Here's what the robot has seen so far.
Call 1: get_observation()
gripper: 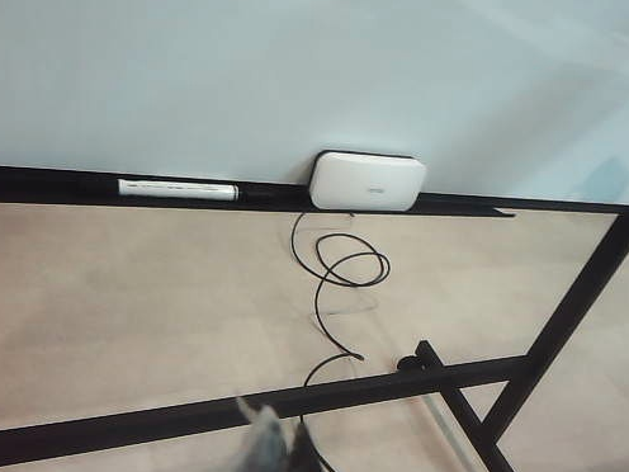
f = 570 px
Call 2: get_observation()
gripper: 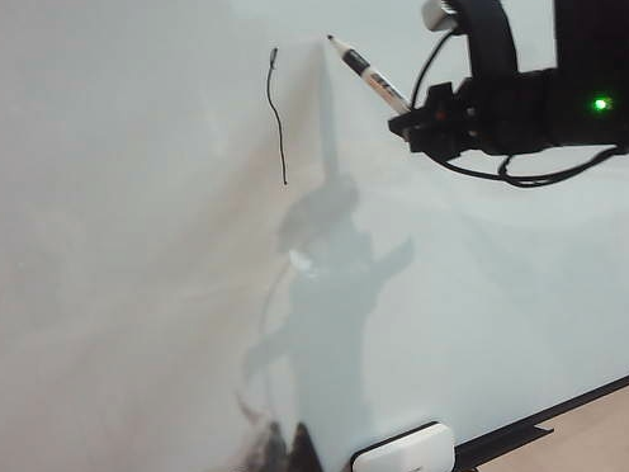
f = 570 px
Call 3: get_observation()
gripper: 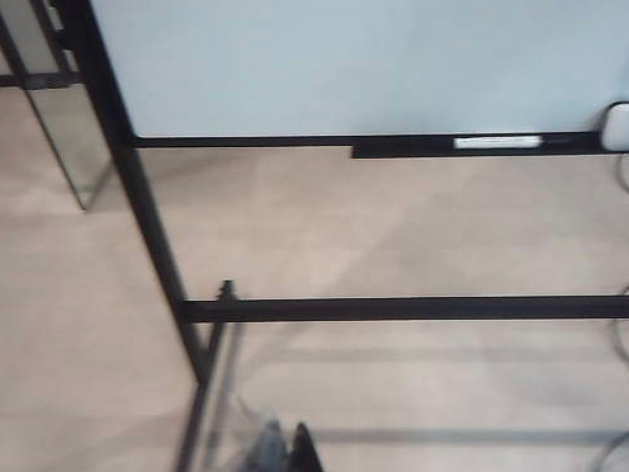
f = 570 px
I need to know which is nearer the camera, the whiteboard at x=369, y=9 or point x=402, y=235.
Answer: the whiteboard at x=369, y=9
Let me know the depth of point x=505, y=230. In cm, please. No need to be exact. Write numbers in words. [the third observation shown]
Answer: one hundred fifty-six centimetres
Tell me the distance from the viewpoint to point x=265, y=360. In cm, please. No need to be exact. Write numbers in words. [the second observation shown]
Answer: fifty-nine centimetres
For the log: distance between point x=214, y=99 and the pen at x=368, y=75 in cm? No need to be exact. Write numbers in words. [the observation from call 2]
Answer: fourteen centimetres
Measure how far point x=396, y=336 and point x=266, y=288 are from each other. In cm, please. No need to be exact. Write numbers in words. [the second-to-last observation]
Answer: seventeen centimetres
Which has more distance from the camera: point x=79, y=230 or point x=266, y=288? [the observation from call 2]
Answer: point x=266, y=288
